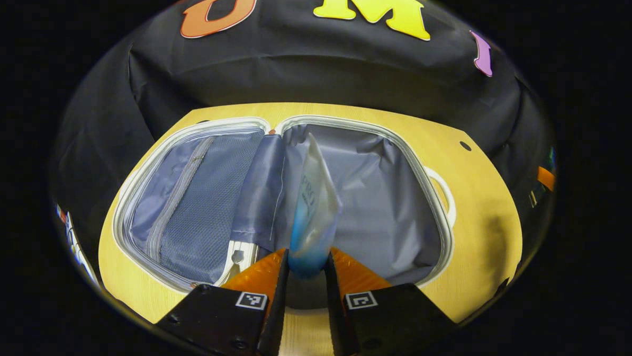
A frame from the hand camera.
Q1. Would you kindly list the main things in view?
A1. Open suitcase, gripper fingers, clear-and-blue item, table, colourful letters, black cloth

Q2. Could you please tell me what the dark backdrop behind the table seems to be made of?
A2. It seems to be made of black fabric, as it hangs in soft folds and creases.

Q3. Need depth of the grey-lined white suitcase located at 200,199 from the camera. No need to be exact.
A3. Roughly 161 millimetres.

Q4. The spot at pixel 411,116 further away than the spot at pixel 314,81? Return a boolean.
A4. True

Q5. Range to the spot at pixel 215,247? No need to be exact.
A5. Roughly 124 millimetres.

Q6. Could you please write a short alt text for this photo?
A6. A gripper holds a translucent, bluish item over an open, grey-lined case on a light wood-look table.

